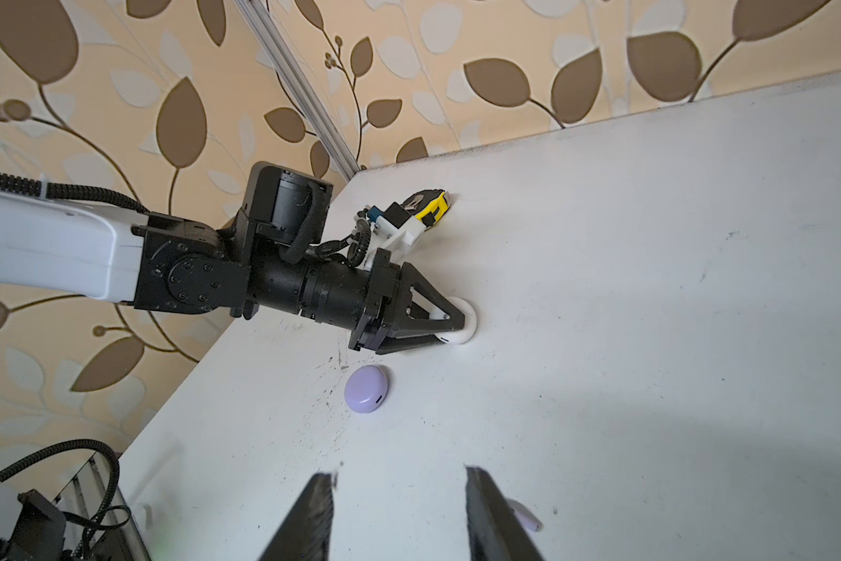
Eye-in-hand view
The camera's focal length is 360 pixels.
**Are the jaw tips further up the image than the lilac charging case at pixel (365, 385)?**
No.

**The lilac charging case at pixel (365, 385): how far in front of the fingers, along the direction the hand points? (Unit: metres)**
0.238 metres.

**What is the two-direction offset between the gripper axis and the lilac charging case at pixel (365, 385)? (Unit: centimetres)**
3.2 centimetres to the left, then 17.0 centimetres down.

